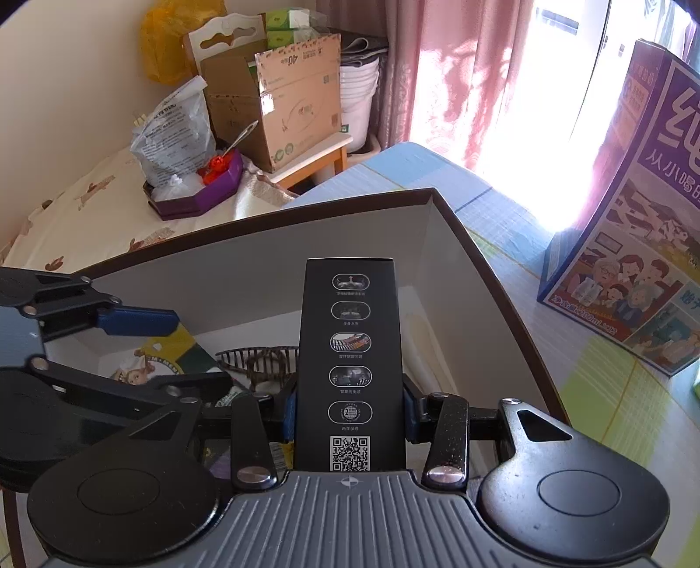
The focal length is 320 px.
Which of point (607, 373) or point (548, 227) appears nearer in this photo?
point (607, 373)

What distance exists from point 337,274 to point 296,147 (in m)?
1.021

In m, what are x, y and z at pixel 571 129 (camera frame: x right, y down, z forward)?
(0.877, -0.687, 0.942)

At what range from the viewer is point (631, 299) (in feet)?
0.735

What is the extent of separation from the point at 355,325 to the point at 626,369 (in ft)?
1.089

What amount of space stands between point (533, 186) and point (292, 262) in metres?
1.371

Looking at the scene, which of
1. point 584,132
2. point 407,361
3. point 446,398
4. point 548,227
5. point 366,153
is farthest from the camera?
point 366,153

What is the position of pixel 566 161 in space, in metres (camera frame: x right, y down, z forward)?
(0.897, -0.586, 1.043)

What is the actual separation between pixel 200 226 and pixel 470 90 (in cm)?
109.9

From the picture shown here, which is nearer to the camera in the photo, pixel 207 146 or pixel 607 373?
pixel 607 373

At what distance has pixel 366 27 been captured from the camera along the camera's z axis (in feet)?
3.567

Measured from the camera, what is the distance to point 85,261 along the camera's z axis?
2.368 feet

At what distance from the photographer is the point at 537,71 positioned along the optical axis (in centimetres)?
83.2

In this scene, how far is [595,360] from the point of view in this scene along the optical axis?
10.42 inches

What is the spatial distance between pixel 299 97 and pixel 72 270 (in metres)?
0.878

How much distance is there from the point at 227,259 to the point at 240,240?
0.77 inches

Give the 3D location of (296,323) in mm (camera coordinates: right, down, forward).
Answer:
(-47, 19, 289)

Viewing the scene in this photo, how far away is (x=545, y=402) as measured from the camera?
14.1cm

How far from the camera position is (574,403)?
24.3 cm

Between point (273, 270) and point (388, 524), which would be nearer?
point (388, 524)

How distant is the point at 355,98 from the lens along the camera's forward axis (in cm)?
111.6

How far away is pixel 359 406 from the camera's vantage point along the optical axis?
0.111 m

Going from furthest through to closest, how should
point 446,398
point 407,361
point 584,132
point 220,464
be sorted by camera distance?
point 584,132 → point 407,361 → point 220,464 → point 446,398
